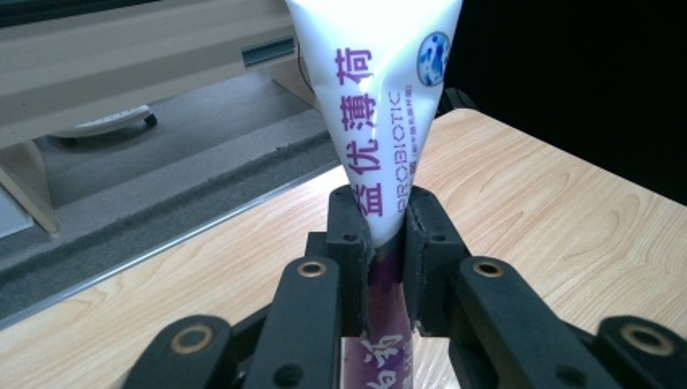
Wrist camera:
How much distance separates the camera from the white-and-purple toothpaste tube @ 381,122 (meters)?
0.08 m
From the camera, how far is the spot at 67,106 (meters)?
1.01 m
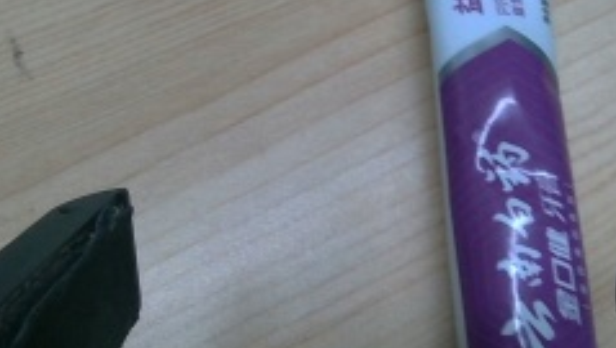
How much distance separates the camera from the tube @ 514,192 (meters)?
0.13 m
From the camera, how far is the spot at 308,161 (meters)?
0.16 m
